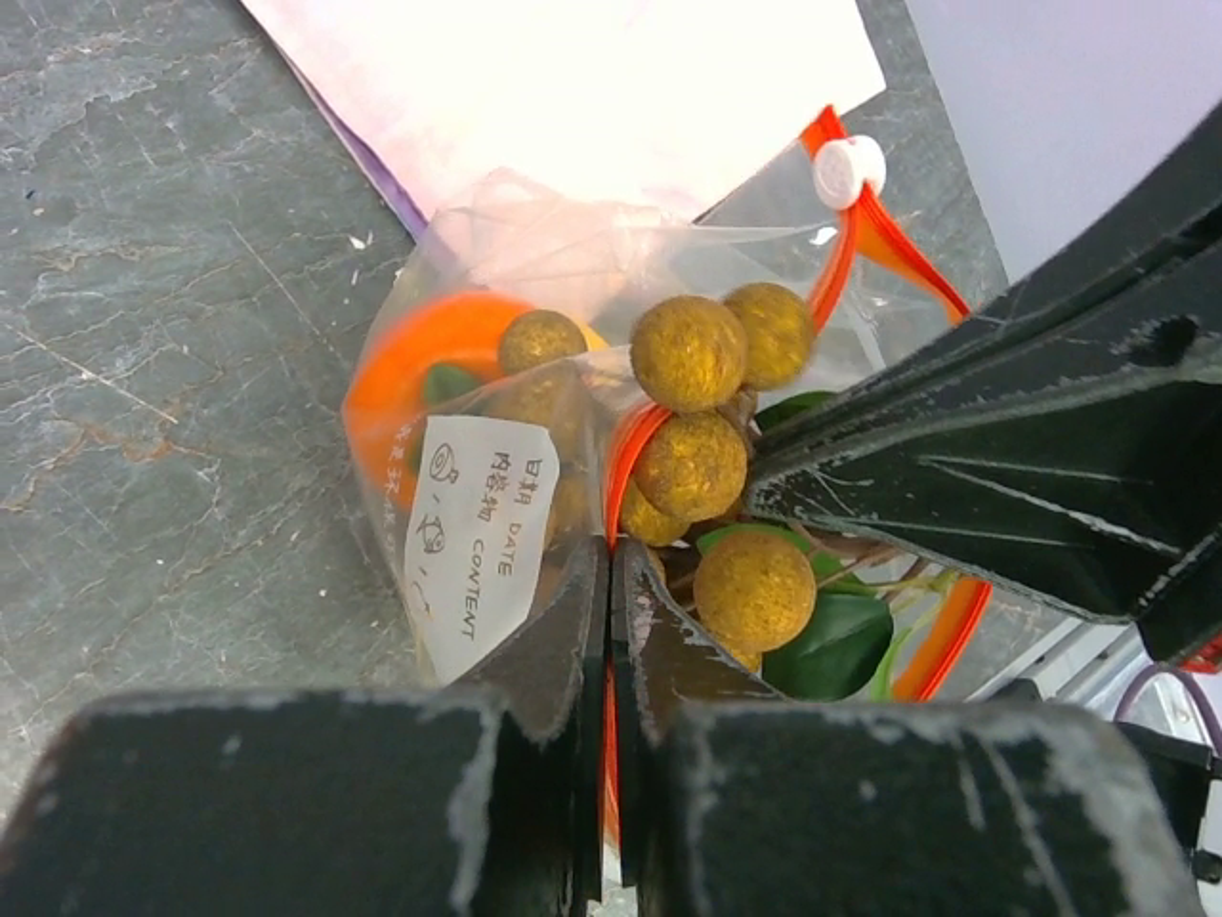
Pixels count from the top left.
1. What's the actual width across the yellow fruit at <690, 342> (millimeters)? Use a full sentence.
The true width of the yellow fruit at <690, 342> is 20 mm.
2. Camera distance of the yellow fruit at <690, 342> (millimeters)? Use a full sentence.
The yellow fruit at <690, 342> sits 129 mm from the camera.
